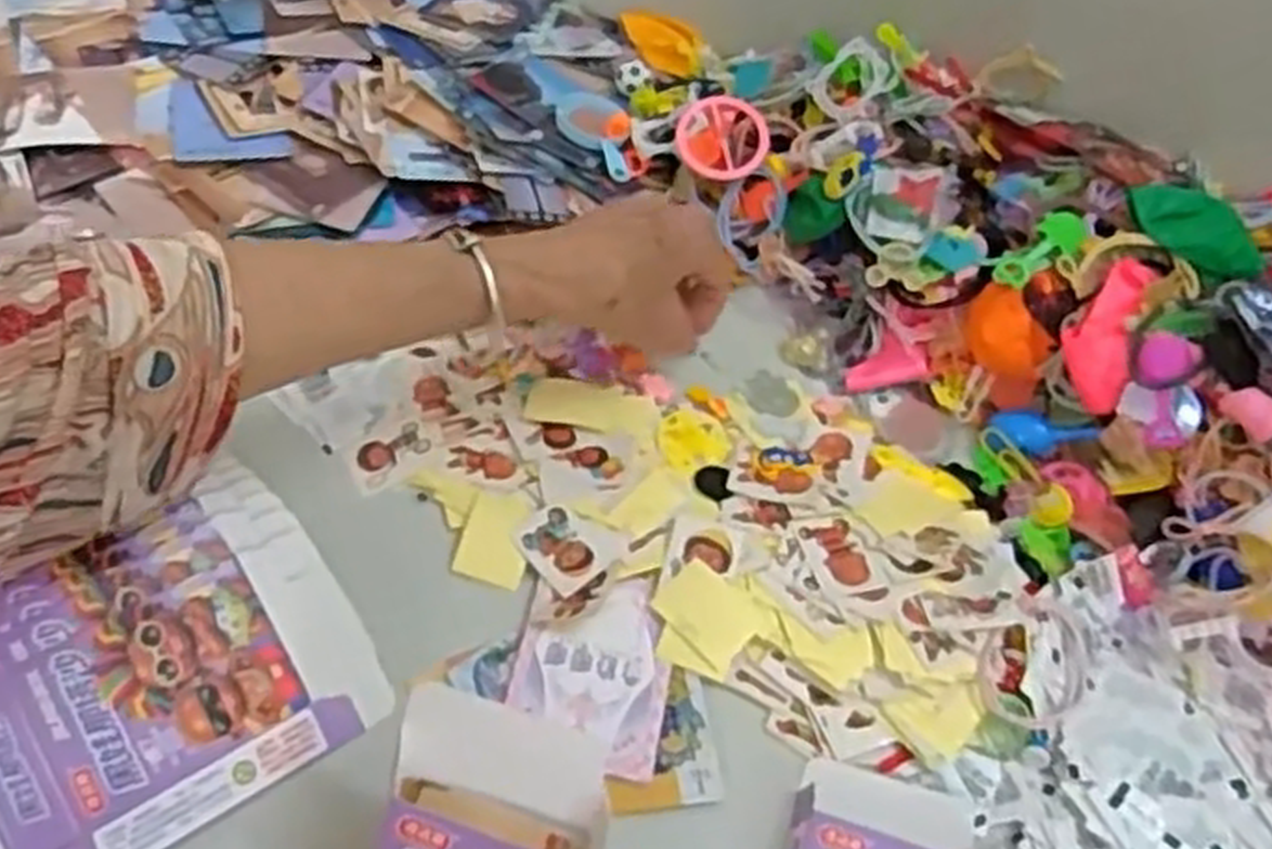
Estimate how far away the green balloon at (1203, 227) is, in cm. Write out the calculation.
Opposite edges: (1136, 187), (1261, 272)
True span ≈ 7.1 cm
Span in the image = √((1261 - 1136)² + (272 - 187)²) = 151 px
Focal length ≈ 1120 px
Distance = focal length · true span / span in the image = 1120 · 7.1 / 151 = 52.7 cm
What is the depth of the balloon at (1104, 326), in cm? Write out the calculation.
Opposite edges: (1132, 257), (1087, 412)
True span ≈ 7.4 cm
Span in the image = √((1132 - 1087)² + (412 - 257)²) = 161 px
Distance = focal length · true span / span in the image = 1120 · 7.4 / 161 = 51.5 cm
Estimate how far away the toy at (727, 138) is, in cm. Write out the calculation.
Opposite edges: (672, 139), (771, 138)
True span ≈ 5.5 cm
Span in the image = √((771 - 672)² + (139 - 138)²) = 99 px
Distance = focal length · true span / span in the image = 1120 · 5.5 / 99 = 62.2 cm
